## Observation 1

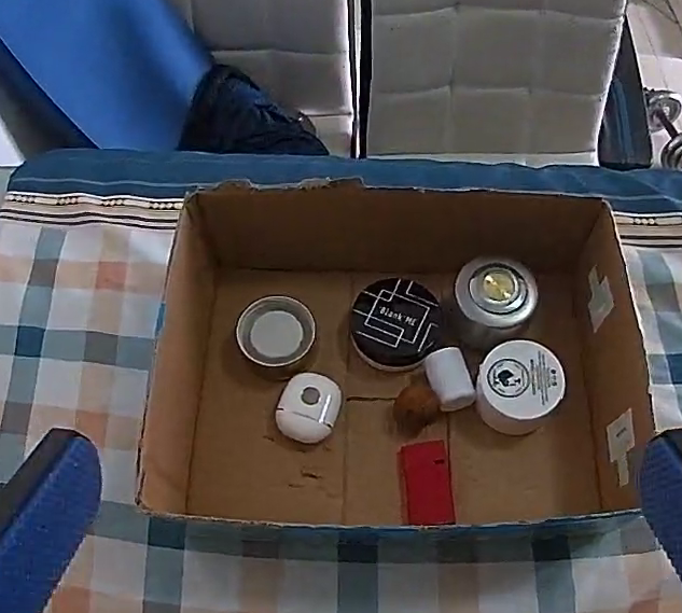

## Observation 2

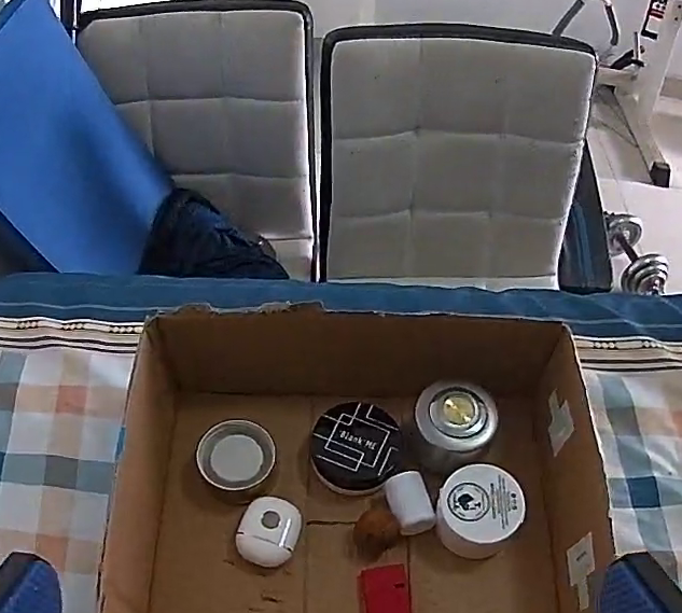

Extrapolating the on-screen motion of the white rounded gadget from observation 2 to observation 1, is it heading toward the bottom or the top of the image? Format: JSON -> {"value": "the top"}
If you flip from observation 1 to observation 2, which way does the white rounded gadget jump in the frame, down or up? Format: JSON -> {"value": "down"}
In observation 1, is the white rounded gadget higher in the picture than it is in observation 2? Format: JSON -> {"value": "yes"}
